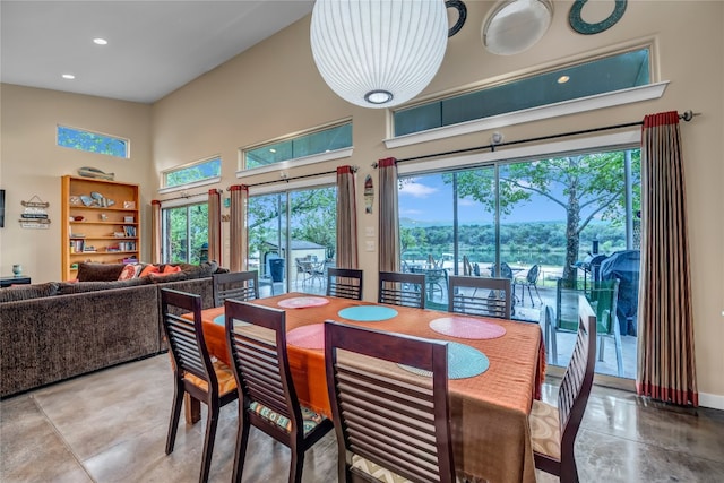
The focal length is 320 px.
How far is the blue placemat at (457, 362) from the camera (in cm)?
134.1
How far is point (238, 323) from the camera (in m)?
1.978
